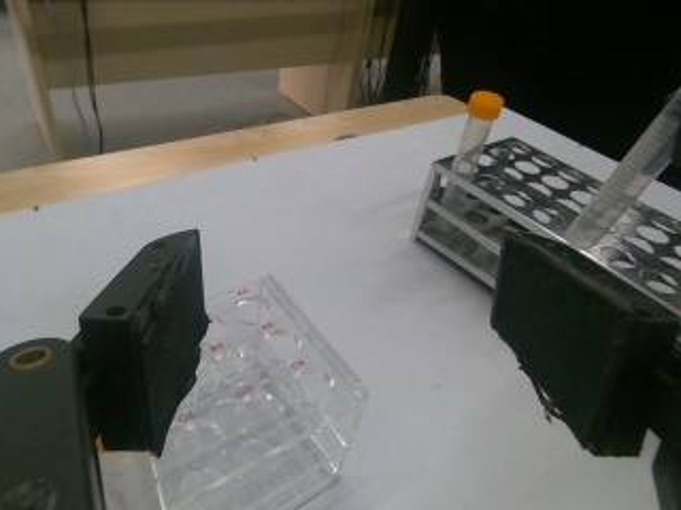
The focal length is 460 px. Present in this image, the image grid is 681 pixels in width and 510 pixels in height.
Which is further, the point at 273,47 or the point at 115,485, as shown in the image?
the point at 273,47

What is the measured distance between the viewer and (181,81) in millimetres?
2323

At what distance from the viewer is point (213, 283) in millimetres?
317

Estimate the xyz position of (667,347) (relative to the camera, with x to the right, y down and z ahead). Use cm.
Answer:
(4.7, 1.3, 7.0)

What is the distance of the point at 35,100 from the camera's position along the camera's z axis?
1.532 m

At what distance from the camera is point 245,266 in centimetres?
33.5

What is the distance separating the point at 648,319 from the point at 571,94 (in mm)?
1340

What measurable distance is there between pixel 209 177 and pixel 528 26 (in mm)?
1176

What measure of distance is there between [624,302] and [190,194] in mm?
370

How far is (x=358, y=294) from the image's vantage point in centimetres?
33.2

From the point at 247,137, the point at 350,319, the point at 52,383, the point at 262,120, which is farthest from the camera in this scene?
the point at 262,120

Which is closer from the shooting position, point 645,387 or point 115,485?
point 645,387

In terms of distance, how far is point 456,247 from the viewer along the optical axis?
36.0 cm

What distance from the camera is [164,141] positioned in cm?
181.4

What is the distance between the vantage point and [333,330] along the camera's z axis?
0.992ft

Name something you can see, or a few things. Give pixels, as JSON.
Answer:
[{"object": "clear rack", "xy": [277, 409]}]

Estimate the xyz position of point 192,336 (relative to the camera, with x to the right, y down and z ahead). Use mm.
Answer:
(-29, 16, 89)

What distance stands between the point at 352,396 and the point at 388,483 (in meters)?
0.077
